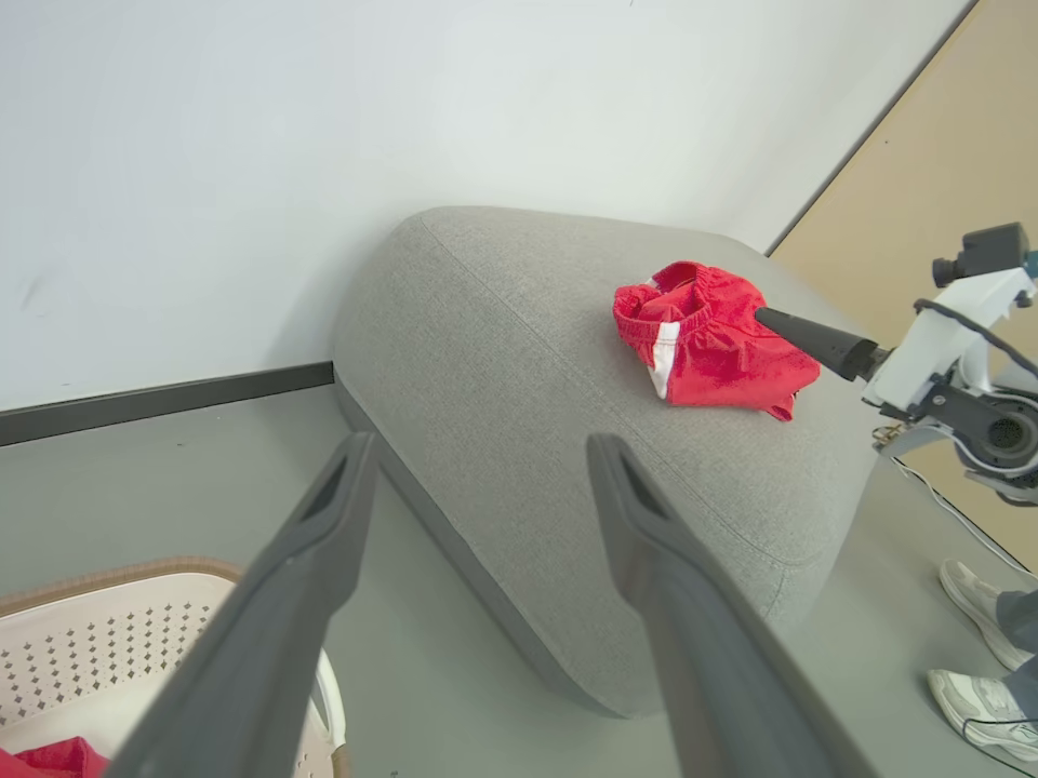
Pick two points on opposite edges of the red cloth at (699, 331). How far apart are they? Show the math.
Physical size: about 16.2 cm
Edge pixels: (654, 276), (763, 410)
Apparent size = sqrt((763 - 654)^2 + (410 - 276)^2) = 173 px
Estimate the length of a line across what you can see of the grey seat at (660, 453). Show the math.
Physical size: about 49.5 cm
Edge pixels: (473, 207), (790, 624)
Apparent size = sqrt((790 - 473)^2 + (624 - 207)^2) = 524 px
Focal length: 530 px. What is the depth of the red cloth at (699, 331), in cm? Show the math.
Distance from the camera = focal length * physical size / apparent size = 530 * 16.2 / 173 = 49.6 cm
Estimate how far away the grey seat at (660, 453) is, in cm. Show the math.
Distance from the camera = focal length * physical size / apparent size = 530 * 49.5 / 524 = 50.1 cm
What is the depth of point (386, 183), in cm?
58.9
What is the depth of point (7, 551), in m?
0.45
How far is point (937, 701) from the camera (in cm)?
82.6
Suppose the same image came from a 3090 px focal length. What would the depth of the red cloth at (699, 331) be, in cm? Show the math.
Distance from the camera = focal length * physical size / apparent size = 3090 * 16.2 / 173 = 289.4 cm
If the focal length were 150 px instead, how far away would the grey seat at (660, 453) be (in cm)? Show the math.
Distance from the camera = focal length * physical size / apparent size = 150 * 49.5 / 524 = 14.2 cm
